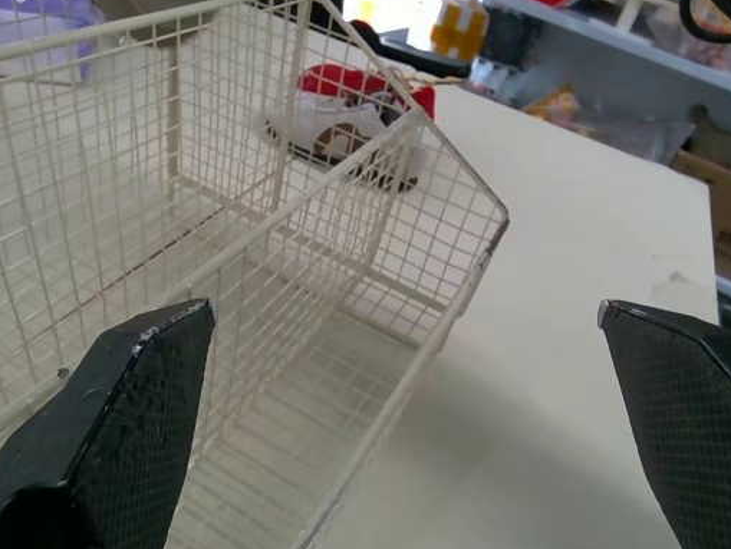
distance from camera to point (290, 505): 11 inches
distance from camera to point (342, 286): 15 inches
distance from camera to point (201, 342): 4 inches
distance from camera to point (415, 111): 11 inches
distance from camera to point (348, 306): 15 inches
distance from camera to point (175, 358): 3 inches
